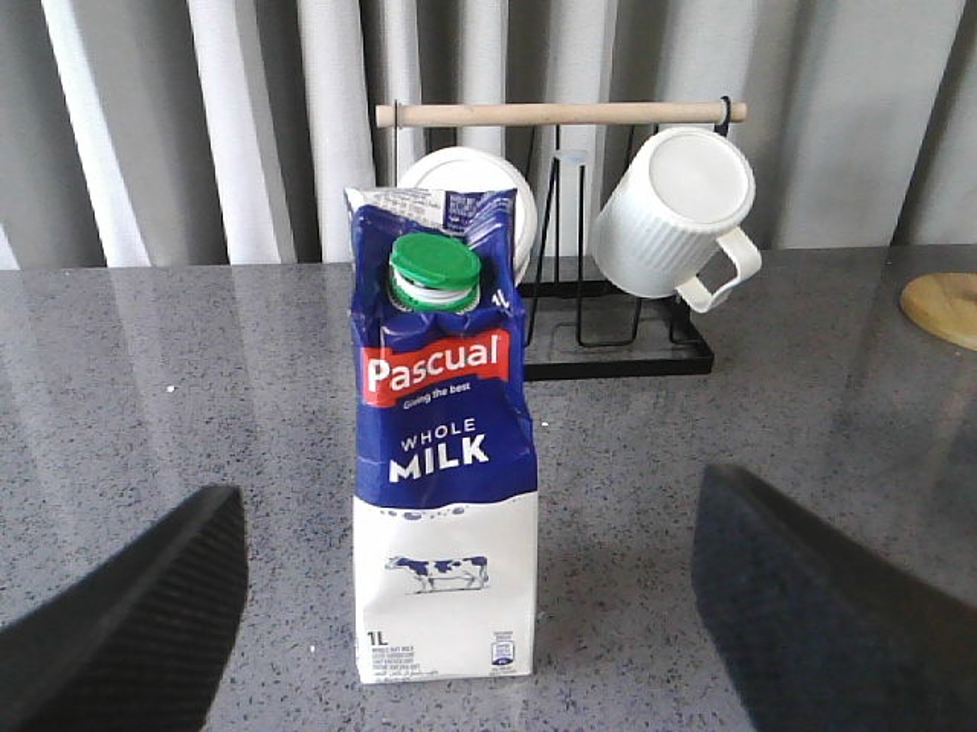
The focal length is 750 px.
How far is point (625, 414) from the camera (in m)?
0.490
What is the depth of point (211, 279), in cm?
64.9
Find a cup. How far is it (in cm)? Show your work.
Location: (680, 202)
Endpoints: (645, 296), (736, 148)
Span in pixels = sqrt((736 - 645)**2 + (296 - 148)**2) = 174 px
Actual span ~ 11.2 cm
Distance = focal length * actual span / span in pixels = 750 * 11.2 / 174 = 48.3 cm
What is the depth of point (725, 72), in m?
0.625
